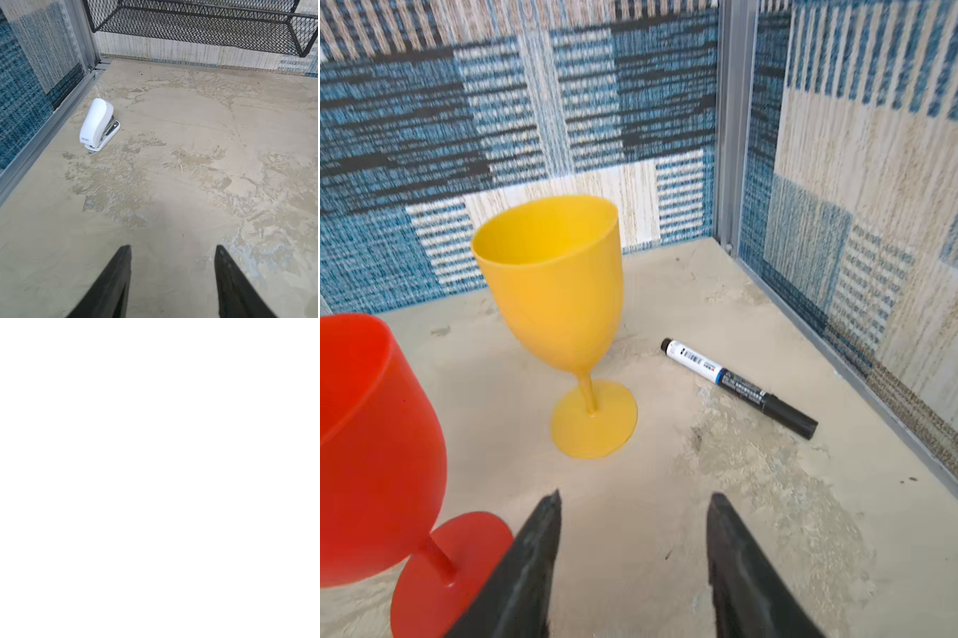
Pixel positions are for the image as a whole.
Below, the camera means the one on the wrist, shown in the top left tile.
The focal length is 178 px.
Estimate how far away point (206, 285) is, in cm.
15.0
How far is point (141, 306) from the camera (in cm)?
14.2
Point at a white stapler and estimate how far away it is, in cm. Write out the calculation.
Pixel: (97, 124)
Endpoints: (90, 151), (111, 103)
Size in the image = sqrt((111 - 90)^2 + (151 - 103)^2) = 52 px
True size: about 6.4 cm
Distance from the camera = focal length * true size / size in the image = 178 * 6.4 / 52 = 21.9 cm
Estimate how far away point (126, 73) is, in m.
0.367
